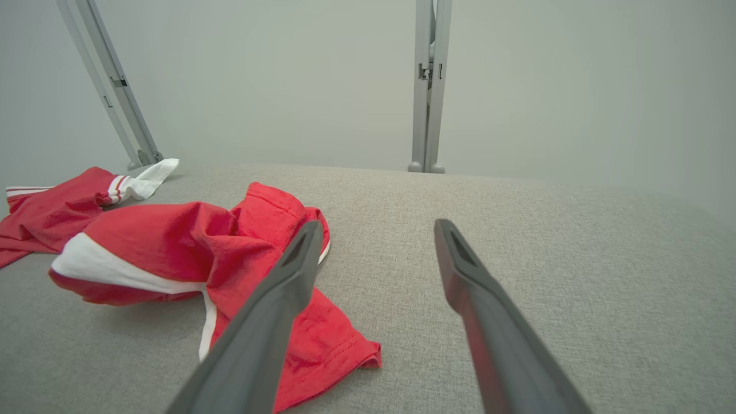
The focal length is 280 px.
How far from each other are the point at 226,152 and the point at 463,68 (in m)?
0.805

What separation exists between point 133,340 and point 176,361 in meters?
0.054

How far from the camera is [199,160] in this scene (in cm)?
104.2

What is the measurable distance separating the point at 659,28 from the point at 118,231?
0.926 m

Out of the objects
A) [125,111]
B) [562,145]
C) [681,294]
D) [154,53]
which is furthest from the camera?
[125,111]

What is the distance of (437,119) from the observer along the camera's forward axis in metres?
0.758

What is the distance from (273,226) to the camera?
0.253 metres

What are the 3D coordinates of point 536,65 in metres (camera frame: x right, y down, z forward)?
(0.384, -0.320, 0.634)

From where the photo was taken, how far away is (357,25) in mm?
692

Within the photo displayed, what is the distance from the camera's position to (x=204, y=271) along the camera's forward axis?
0.782ft

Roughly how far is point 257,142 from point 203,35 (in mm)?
332

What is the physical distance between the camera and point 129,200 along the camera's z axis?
43.7 centimetres

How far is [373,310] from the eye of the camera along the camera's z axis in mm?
249

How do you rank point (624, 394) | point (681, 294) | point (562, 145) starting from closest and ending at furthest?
point (624, 394) → point (681, 294) → point (562, 145)

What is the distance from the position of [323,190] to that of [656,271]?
0.402 metres

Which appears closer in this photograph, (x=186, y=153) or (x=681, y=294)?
(x=681, y=294)

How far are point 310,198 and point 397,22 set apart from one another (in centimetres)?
52.0

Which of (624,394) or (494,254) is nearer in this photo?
(624,394)

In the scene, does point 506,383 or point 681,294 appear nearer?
point 506,383

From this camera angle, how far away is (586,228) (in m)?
0.332

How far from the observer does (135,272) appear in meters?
0.205

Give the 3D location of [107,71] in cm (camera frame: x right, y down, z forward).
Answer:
(-84.2, -43.8, 87.9)

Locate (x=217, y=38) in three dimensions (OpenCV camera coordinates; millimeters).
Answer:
(-429, -478, 792)
